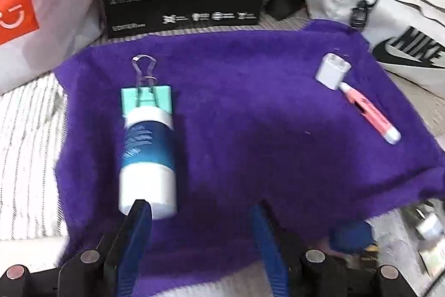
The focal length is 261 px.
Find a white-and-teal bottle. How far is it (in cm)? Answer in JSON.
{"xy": [147, 161], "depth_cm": 16.3}
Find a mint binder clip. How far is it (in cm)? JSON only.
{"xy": [147, 97], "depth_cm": 21.9}
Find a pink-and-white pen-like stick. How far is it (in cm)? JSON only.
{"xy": [370, 114], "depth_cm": 23.3}
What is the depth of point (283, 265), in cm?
7.3
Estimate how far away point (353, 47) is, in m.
0.274
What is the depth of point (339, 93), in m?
0.262
